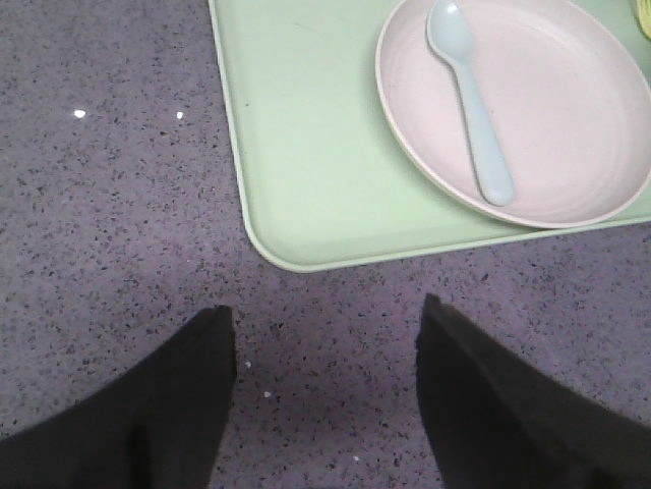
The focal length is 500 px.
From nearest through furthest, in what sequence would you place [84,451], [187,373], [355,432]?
[84,451] < [187,373] < [355,432]

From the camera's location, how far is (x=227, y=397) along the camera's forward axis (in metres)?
0.110

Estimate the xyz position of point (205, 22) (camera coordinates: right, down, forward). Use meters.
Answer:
(-0.082, -0.135, 0.342)

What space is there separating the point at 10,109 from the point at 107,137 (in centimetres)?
5.6

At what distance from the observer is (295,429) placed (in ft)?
0.833

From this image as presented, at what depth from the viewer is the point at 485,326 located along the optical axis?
0.959ft

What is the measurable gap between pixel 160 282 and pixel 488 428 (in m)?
0.221

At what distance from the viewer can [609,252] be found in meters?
0.325

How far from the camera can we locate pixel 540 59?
14.70 inches

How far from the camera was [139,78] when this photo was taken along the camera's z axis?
31.5 centimetres

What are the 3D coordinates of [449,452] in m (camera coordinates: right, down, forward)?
(0.023, 0.044, 0.095)

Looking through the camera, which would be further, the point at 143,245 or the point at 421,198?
the point at 421,198

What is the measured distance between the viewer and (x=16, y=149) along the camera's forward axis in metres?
0.283

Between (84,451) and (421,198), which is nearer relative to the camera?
(84,451)

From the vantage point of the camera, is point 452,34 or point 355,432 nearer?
point 355,432

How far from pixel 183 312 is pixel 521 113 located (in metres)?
0.260

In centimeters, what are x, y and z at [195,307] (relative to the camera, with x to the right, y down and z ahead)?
(-7.0, 4.5, 26.7)

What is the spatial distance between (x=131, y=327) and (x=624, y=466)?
241 millimetres

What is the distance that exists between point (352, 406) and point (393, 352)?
0.037 m

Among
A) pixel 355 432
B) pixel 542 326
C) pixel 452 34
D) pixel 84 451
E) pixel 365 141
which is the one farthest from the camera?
pixel 452 34

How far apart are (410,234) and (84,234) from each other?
7.26 inches

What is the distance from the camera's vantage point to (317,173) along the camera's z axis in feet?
1.017

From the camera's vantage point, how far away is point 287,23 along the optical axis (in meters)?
0.352
